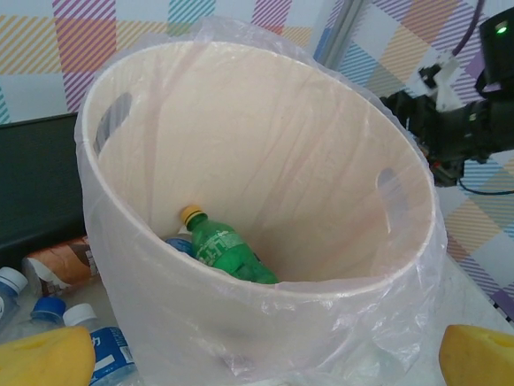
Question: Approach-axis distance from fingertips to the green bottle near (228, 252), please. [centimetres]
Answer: 28.0 cm

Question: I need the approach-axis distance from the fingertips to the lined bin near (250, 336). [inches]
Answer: 2.4 in

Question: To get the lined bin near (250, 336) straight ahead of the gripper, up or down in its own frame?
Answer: down

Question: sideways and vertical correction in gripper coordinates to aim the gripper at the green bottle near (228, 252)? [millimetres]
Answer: 40 mm left / 149 mm down

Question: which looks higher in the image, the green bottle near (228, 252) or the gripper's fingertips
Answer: the green bottle near (228, 252)

